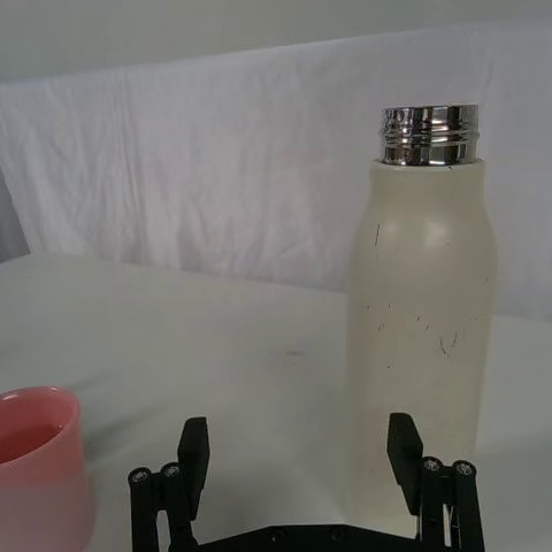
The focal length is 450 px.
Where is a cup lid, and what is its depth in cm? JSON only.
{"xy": [430, 136], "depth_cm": 15.8}
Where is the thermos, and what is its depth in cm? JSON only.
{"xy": [422, 334], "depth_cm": 17.1}
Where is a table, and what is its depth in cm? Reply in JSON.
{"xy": [198, 334], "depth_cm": 51.9}
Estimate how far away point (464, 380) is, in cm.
18.5
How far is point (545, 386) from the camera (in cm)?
38.1
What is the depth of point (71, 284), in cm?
70.9
